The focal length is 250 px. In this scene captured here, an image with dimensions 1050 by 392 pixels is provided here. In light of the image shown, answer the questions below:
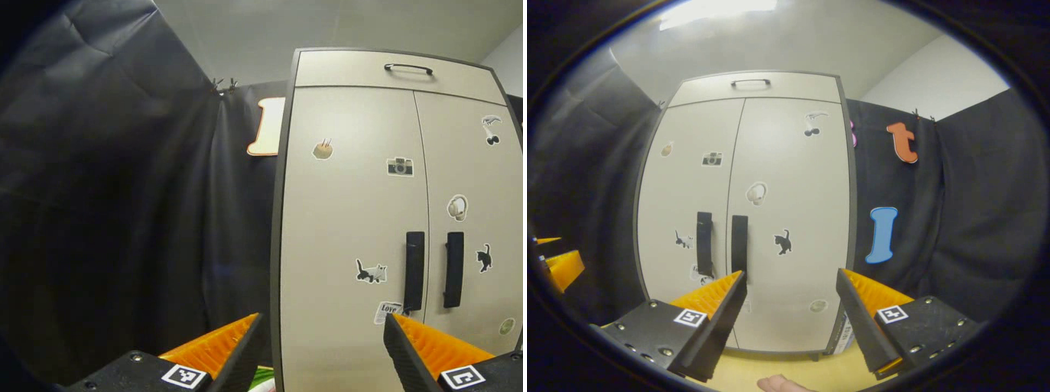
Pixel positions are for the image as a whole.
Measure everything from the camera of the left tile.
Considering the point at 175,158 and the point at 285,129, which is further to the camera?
the point at 175,158

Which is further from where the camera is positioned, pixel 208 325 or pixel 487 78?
pixel 208 325

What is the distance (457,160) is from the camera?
0.331 meters

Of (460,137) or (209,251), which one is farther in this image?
(209,251)

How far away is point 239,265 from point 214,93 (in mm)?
816

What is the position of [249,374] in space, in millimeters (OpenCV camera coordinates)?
(-15, 105, 97)

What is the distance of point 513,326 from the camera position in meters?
0.211

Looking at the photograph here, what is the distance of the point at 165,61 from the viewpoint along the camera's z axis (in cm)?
59.8

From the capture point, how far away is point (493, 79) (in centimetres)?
33.7

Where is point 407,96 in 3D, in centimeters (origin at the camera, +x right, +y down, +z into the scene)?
(27.8, -23.8, 39.2)

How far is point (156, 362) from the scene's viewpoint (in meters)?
0.073

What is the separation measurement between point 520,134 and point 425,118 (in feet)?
0.839

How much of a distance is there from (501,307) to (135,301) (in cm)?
84.1

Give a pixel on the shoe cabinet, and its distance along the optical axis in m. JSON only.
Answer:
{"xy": [403, 229], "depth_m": 0.337}

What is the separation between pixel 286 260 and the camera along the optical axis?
0.383 m

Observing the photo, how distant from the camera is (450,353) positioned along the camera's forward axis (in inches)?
2.43

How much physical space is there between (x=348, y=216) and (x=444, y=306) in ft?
0.789

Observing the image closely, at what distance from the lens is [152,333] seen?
1.852 feet
